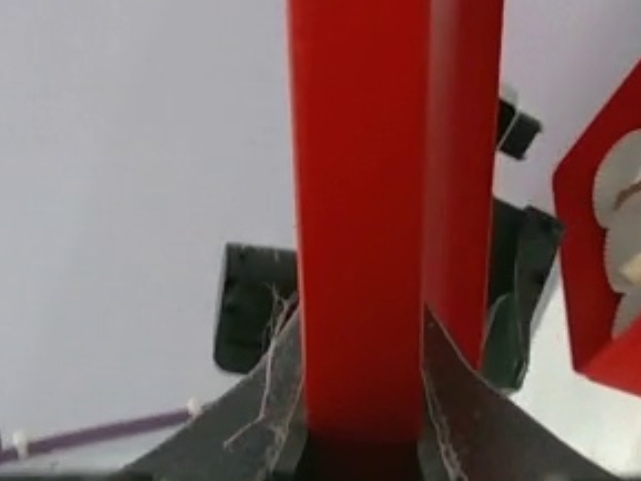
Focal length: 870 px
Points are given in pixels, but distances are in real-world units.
* **the spot at column 131, row 162 distance from the spot at column 271, row 395:** 67.3 cm
* **camera-to-spot at column 131, row 162 distance:** 74.9 cm
* **the spot at column 191, row 353 or the spot at column 322, row 103 nearer camera:** the spot at column 322, row 103
* **far object the spot at column 178, row 23 vs the spot at column 271, row 395:** the spot at column 178, row 23
